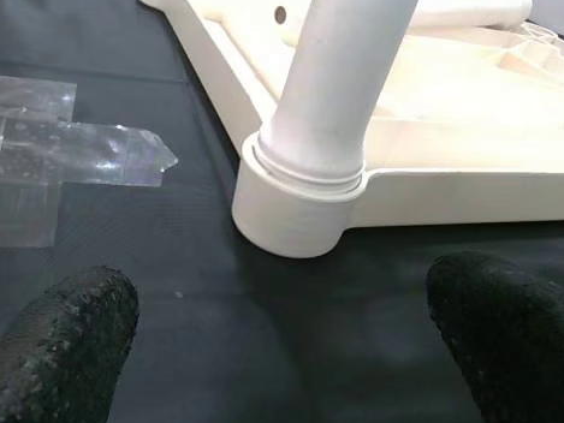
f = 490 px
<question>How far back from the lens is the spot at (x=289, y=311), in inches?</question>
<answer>7.6</answer>
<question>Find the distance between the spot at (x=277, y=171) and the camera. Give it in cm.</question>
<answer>19.6</answer>
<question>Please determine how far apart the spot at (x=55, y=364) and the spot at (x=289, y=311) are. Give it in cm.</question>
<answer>13.5</answer>
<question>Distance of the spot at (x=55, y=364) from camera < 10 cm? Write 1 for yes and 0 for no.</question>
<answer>1</answer>
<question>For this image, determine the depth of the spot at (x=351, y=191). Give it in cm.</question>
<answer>20.3</answer>
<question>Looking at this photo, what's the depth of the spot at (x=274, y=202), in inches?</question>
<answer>7.8</answer>
